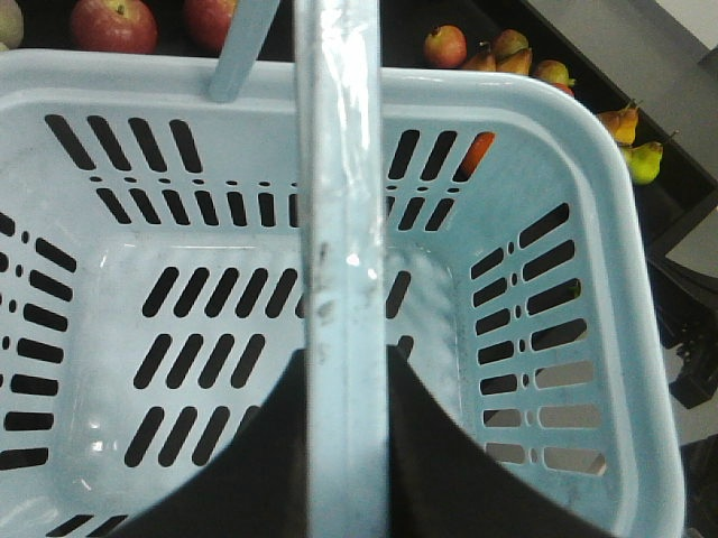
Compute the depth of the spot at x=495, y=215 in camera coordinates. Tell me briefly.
The camera sees the spot at x=495, y=215 at a depth of 28.3 centimeters.
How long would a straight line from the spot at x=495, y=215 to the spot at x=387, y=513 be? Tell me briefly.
Straight-line distance, the spot at x=495, y=215 to the spot at x=387, y=513: 22.0 centimeters.
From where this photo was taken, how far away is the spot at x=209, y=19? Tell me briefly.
Measured from the camera, the spot at x=209, y=19 is 70.9 centimeters away.
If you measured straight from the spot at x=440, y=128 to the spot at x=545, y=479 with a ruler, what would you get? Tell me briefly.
The Euclidean distance from the spot at x=440, y=128 to the spot at x=545, y=479 measures 15.3 centimeters.
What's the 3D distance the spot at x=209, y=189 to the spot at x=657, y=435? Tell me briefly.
The spot at x=657, y=435 lies at a distance from the spot at x=209, y=189 of about 21.9 centimeters.
